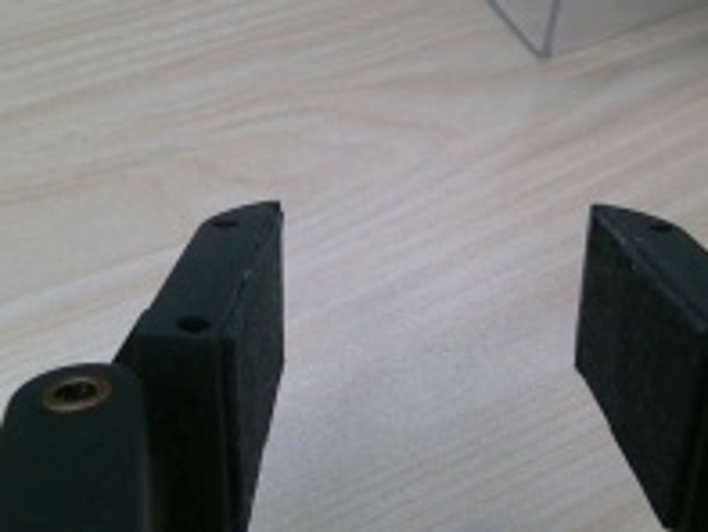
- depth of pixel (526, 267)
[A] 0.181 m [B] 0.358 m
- [A]
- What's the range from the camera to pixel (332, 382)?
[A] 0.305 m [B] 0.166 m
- [B]
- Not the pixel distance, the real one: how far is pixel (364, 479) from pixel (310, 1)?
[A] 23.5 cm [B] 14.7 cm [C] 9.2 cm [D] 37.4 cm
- [B]
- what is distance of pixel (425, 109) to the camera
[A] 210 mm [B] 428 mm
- [A]
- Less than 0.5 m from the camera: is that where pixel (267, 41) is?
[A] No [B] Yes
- [B]
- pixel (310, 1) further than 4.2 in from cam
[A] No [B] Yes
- [B]
